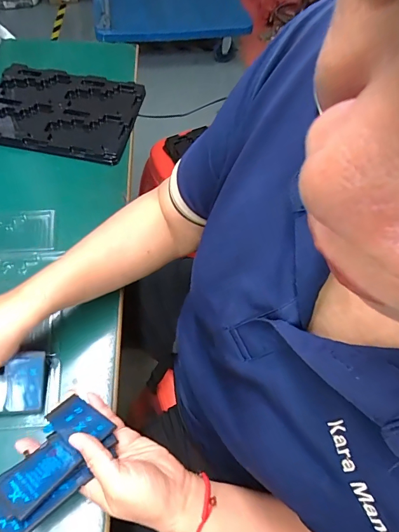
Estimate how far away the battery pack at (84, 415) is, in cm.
34.8
